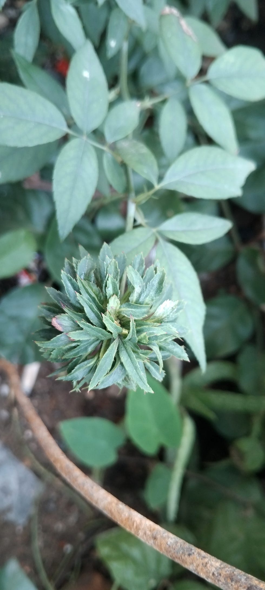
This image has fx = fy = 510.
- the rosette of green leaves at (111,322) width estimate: 4.7 centimetres.
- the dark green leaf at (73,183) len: 3.6 centimetres.
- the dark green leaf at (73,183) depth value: 18.0 centimetres.
